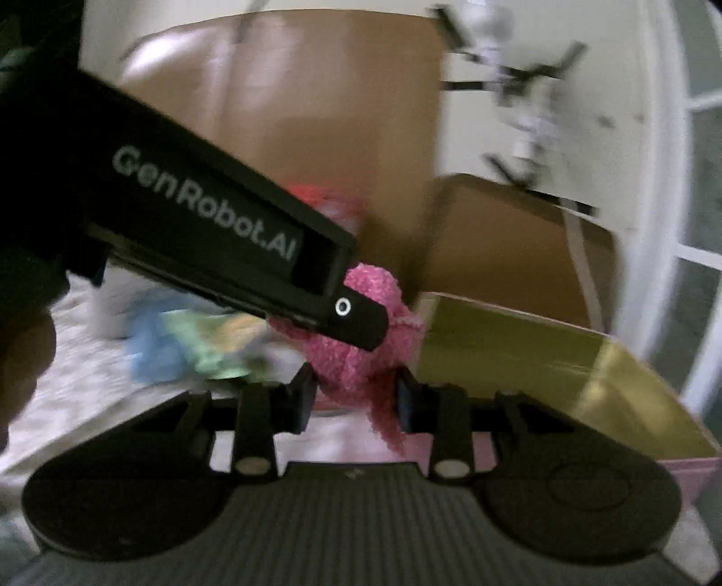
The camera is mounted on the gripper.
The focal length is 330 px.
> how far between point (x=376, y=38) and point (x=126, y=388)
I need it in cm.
The distance is about 63.7cm.
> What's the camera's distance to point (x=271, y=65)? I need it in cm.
Roughly 52.0cm from the viewpoint.
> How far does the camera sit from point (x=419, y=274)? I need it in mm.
Somewhere near 556mm.
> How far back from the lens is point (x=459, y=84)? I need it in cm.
Looks like 47.7cm.
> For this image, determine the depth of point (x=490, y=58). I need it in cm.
Approximately 38.1cm.
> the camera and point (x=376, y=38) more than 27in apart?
no
